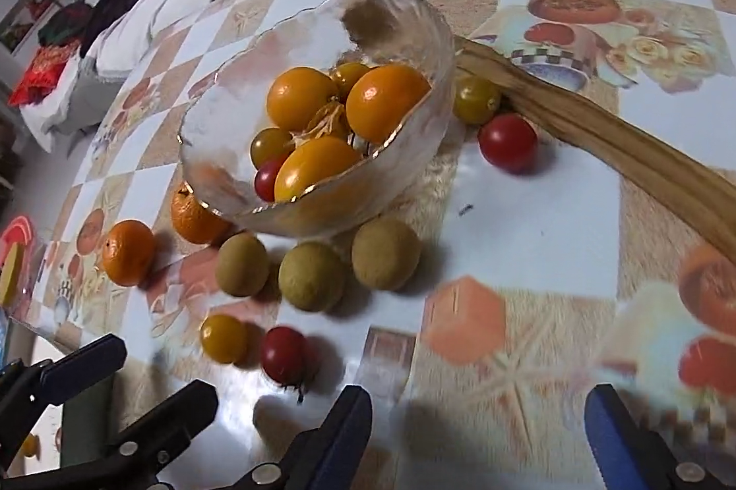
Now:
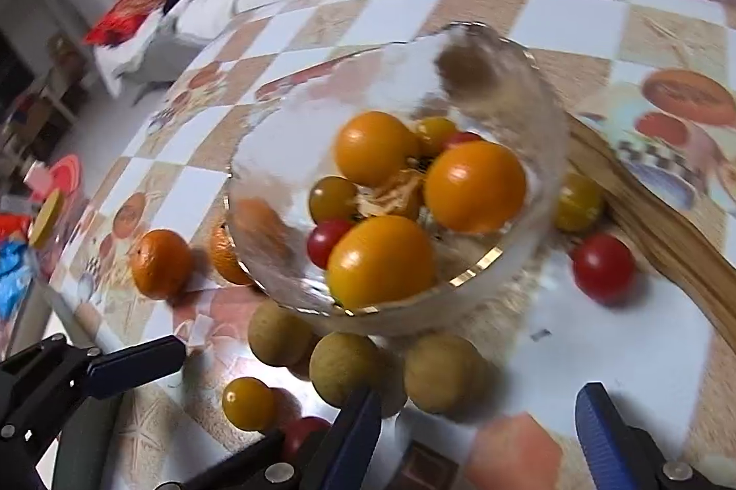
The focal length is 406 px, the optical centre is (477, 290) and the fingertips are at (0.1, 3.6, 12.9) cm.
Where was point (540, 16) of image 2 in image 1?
out of view
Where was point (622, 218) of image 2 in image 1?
[519, 104]
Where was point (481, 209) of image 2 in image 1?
[392, 115]
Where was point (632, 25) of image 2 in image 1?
out of view
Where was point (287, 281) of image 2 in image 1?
[244, 212]
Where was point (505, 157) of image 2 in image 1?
[407, 72]
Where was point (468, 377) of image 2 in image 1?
[405, 245]
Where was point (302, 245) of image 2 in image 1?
[251, 191]
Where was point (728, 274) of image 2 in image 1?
[624, 129]
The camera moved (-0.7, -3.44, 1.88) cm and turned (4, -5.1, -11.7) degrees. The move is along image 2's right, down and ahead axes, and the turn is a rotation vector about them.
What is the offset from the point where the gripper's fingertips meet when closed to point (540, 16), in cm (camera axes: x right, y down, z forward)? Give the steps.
In image 1: out of view, so can't triangulate
Depth by eye ≈ 21.0 cm
Right of the camera ≈ 4.0 cm
Down from the camera ≈ -17.1 cm
From the fingertips = (right, down, depth) − fingertips = (4.0, -17.1, 21.0) − (0.1, 3.6, 12.9) = (3.9, -20.7, 8.1) cm
Between the fingers? no
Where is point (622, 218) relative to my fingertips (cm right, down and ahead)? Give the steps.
In image 1: (519, 104)
Lens distortion: too large to triangulate
Depth by eye ≈ 14.3 cm
Right of the camera ≈ 5.4 cm
Down from the camera ≈ -2.7 cm
From the fingertips = (right, down, depth) − fingertips = (5.4, -2.7, 14.3) − (0.1, 3.6, 12.9) = (5.3, -6.3, 1.4) cm
Between the fingers? no
